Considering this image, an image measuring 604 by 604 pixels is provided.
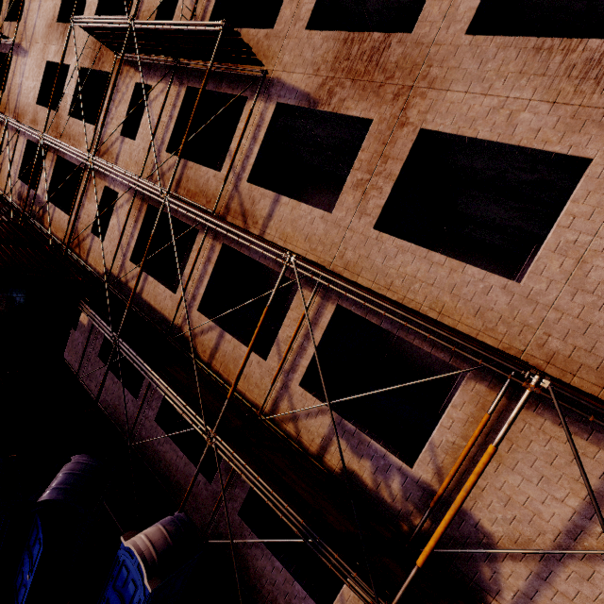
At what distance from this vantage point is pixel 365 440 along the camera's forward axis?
6.40 meters

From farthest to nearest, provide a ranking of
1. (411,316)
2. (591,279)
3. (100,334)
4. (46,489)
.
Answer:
(100,334) > (46,489) > (591,279) > (411,316)

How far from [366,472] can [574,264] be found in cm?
538

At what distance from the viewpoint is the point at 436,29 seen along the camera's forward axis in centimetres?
612

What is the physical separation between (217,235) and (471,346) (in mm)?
7212

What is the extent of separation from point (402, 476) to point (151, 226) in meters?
11.4

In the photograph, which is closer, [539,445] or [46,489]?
[539,445]

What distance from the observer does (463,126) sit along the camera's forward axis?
19.0 ft

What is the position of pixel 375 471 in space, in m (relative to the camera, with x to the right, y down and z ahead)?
(1.52, 3.51, 6.27)

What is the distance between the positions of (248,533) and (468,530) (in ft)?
17.3

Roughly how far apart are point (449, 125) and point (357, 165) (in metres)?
1.91

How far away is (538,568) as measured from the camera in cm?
491

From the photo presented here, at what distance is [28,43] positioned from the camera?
16672mm

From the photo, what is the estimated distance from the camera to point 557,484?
4848 millimetres

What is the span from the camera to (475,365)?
216 inches

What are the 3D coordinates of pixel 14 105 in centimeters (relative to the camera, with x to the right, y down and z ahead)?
(-1640, -1123, 1723)

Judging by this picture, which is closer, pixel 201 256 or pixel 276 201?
pixel 276 201

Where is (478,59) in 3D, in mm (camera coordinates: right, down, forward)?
(3338, -4590, 5727)

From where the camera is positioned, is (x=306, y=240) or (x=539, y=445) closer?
(x=539, y=445)

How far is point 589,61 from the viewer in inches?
194

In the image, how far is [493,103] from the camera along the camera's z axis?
5566 millimetres

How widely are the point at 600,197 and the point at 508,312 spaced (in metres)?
2.21

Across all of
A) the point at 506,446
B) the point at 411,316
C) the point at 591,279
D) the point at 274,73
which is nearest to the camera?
the point at 411,316
